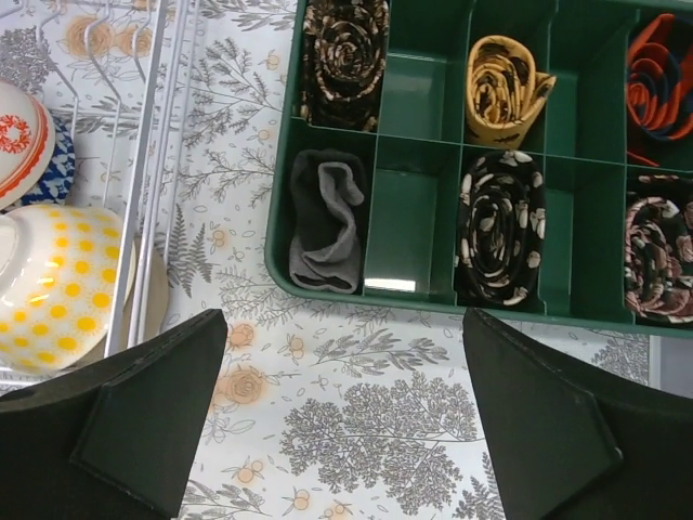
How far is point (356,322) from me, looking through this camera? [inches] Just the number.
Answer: 13.6
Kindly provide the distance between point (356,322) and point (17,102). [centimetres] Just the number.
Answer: 28.9
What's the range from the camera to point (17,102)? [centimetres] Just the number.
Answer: 29.0
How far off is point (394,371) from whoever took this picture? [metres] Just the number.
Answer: 0.342
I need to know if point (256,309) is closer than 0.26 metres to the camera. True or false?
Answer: false
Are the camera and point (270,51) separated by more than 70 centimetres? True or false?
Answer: false
